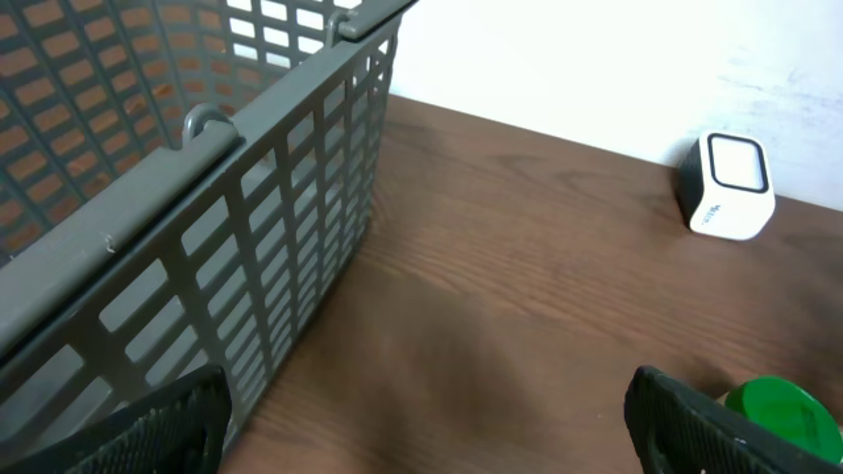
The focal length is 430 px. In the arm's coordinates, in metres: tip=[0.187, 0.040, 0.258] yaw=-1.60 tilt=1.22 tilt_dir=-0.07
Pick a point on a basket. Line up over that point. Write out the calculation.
Basket: pixel (174, 278)
Where the gripper would land: below the image
Offset right in the image ≈ -0.088 m
Offset up in the image ≈ 0.056 m
Image right, in the arm's axes = (cos(yaw), sin(yaw)) = (cos(-1.60), sin(-1.60)) = (-0.029, -1.000)
Image up, in the arm's axes = (-sin(yaw), cos(yaw)) = (1.000, -0.029)
Move = offset right * image right + offset up * image up = -0.088 * (-0.029, -1.000) + 0.056 * (1.000, -0.029) = (0.059, 0.086) m
Target = tip + move = (0.187, 0.040) + (0.059, 0.086) = (0.246, 0.126) m
Distance to move = sqrt(0.059^2 + 0.086^2) = 0.104 m
Lined up already (within 0.02 m)? 0.104 >= 0.02, so no
